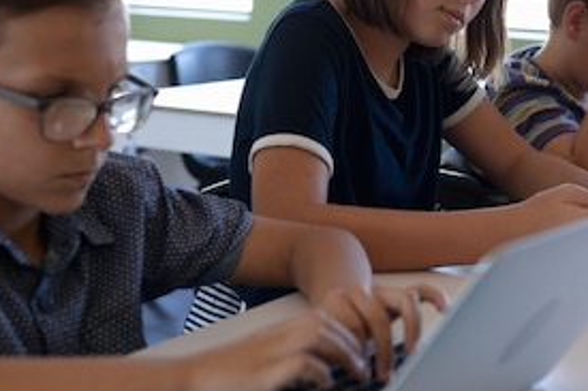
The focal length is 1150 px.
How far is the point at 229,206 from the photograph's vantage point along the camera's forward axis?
116cm

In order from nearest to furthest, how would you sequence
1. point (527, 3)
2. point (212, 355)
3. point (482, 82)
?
point (212, 355) → point (482, 82) → point (527, 3)

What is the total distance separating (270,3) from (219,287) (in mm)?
3510

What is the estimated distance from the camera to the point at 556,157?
5.62 ft

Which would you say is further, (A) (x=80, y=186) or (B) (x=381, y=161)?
(B) (x=381, y=161)

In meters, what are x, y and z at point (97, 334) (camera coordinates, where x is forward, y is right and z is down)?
(1.03, -0.17, 0.12)

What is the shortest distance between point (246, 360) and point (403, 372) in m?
0.17

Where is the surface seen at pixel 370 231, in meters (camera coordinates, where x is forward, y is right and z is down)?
(1.22, 0.08, 0.04)

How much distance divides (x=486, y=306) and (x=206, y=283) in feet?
1.87

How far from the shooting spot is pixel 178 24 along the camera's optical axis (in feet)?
17.0

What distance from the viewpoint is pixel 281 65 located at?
1335 millimetres

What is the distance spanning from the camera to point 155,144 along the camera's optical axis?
295 centimetres

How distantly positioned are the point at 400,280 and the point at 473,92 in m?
0.54

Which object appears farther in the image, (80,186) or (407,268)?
(407,268)

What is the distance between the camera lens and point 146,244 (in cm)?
111

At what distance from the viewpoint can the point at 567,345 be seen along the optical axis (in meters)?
0.86

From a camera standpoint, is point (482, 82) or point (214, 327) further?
point (482, 82)

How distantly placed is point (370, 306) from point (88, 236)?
0.31 meters

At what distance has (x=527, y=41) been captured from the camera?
4.41m

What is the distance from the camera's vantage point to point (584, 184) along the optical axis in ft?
5.26

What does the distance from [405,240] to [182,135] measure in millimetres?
1673

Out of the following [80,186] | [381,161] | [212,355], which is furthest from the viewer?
[381,161]

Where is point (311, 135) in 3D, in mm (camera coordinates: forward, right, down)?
(1290, 19, -67)
